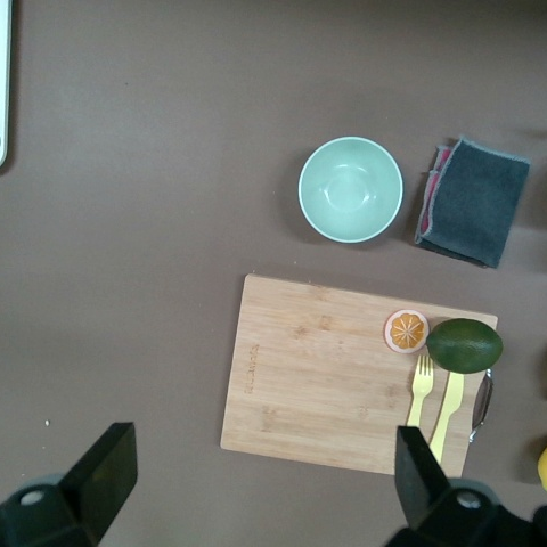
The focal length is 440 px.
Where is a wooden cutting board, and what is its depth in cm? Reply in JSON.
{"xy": [319, 370], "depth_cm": 57.5}
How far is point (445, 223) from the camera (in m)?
0.531
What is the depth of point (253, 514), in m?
0.615
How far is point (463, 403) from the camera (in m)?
0.578
